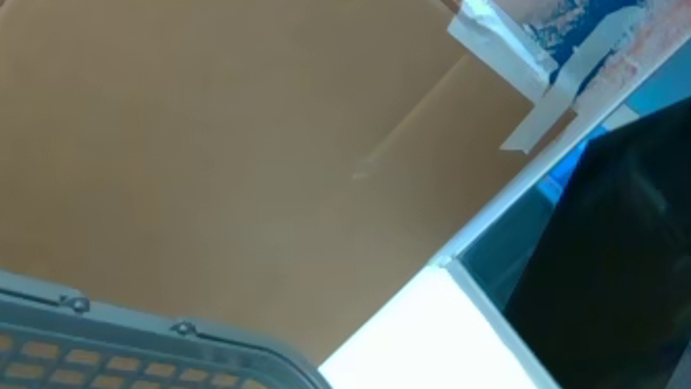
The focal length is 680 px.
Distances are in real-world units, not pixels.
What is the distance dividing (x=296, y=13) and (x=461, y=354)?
48.6 cm

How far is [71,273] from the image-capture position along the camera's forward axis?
1.963 ft

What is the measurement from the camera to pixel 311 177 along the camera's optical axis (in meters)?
0.67

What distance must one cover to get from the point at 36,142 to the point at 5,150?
0.078 feet

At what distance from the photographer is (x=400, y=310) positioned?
887 mm

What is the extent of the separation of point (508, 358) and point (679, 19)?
0.42 m

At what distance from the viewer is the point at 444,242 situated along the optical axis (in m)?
0.86

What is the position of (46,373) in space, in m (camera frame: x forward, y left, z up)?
(0.461, 0.215, -0.129)

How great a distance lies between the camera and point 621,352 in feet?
2.48

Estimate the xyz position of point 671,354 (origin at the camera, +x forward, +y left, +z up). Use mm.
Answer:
(730, -328, -164)

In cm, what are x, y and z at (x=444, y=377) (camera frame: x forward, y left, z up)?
(83.8, -11.6, -22.2)

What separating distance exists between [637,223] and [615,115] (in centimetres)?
13.7

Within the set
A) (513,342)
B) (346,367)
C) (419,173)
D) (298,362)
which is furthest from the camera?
(346,367)

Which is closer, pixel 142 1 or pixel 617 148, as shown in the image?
pixel 142 1

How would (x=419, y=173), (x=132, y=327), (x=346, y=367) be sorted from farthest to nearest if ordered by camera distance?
(x=346, y=367) > (x=419, y=173) > (x=132, y=327)

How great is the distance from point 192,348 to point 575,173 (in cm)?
52.8

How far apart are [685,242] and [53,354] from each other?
2.100ft

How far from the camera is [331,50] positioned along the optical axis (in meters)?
0.57

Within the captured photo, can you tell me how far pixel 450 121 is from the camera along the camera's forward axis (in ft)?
2.33

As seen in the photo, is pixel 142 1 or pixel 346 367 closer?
pixel 142 1

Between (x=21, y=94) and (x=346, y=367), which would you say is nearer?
(x=21, y=94)

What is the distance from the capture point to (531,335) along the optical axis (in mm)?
813

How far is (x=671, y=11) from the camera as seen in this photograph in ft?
2.52
